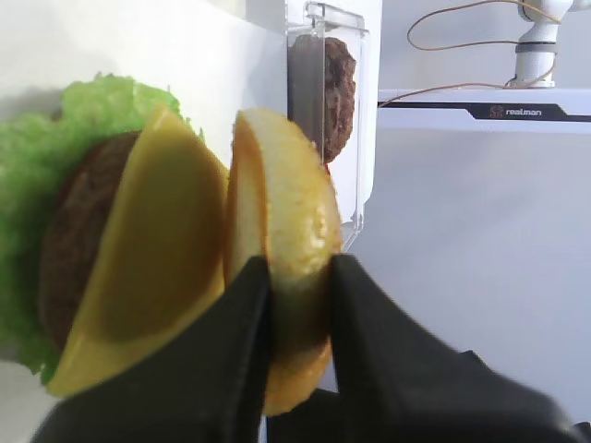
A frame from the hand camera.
The cheese at x=149, y=278 vs the bun at x=287, y=278: is the first one farther from the camera?
=> Yes
what is distance of the spot at pixel x=540, y=178 to the camera
Roughly is fine.
=> Around 159cm
Checking: how far is the spot at pixel x=565, y=400 from my camera right now? Roughly is fine.
=> Around 172cm
Estimate depth: the spot at pixel x=469, y=383. Roughly is fine.
=> Around 6cm
How far into the scene is the spot at pixel x=103, y=146, counting from the camera? Roughly is fine.
=> Around 15cm
Where along the depth axis is the spot at pixel x=299, y=270, counting from the camera? Roughly is fine.
=> Around 11cm
